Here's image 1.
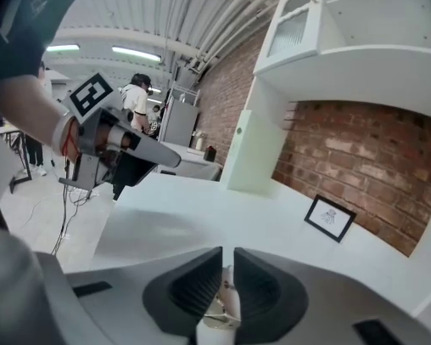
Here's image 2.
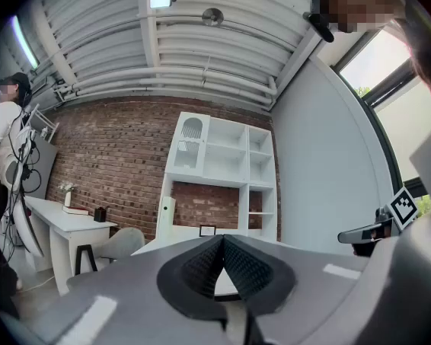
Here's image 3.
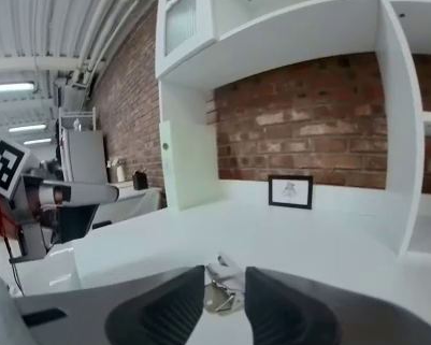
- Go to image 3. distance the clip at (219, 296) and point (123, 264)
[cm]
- ~21.6 cm.
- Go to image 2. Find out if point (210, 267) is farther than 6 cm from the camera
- Yes.
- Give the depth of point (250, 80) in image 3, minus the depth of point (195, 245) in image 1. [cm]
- 46.0 cm.
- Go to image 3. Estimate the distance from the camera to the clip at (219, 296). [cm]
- ~17.1 cm.
